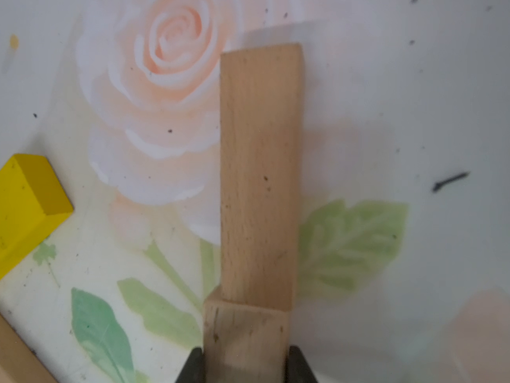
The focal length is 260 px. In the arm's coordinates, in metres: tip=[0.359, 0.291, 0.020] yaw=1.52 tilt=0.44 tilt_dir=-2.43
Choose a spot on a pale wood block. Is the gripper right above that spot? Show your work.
Pale wood block: at (245, 343)
Where the gripper would land: (246, 356)
Error right in the picture: about 0.002 m
Error up in the picture: about 0.011 m
Picture right, in the arm's axes = (cos(yaw), sin(yaw)) = (cos(1.52), sin(1.52)) = (0.051, 0.999)
Picture up, in the arm's axes = (-sin(yaw), cos(yaw)) = (-0.999, 0.051)
Move = error right * picture right + error up * picture up = 0.002 * (0.051, 0.999) + 0.011 * (-0.999, 0.051) = (-0.011, 0.003) m
Goal = tip + move = (0.359, 0.291) + (-0.011, 0.003) = (0.348, 0.294) m
Distance to move = sqrt((-0.011)^2 + 0.003^2) = 0.011 m
Lined up (within 0.02 m)? 0.011 < 0.02, so yes
